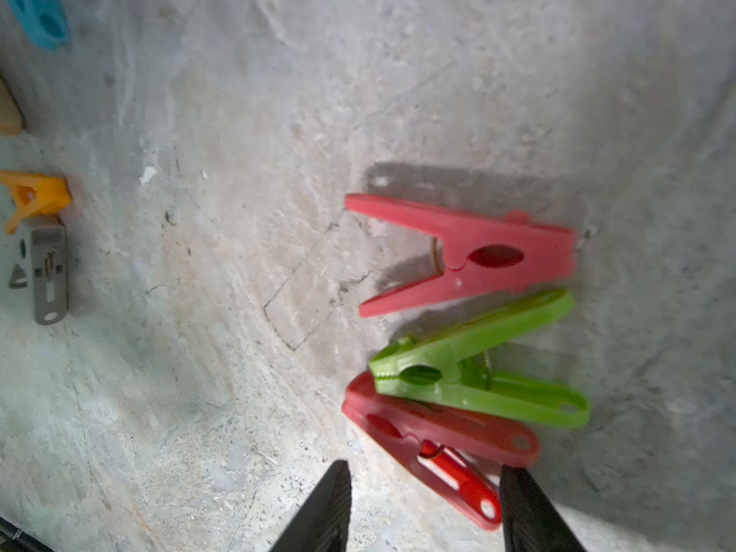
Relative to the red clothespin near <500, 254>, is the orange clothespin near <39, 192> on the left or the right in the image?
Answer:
left
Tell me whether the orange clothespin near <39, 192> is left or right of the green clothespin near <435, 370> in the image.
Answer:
left
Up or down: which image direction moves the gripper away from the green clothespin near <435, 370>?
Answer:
down
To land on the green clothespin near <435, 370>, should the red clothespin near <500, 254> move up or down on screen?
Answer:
down
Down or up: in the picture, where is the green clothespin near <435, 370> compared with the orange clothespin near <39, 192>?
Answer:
down
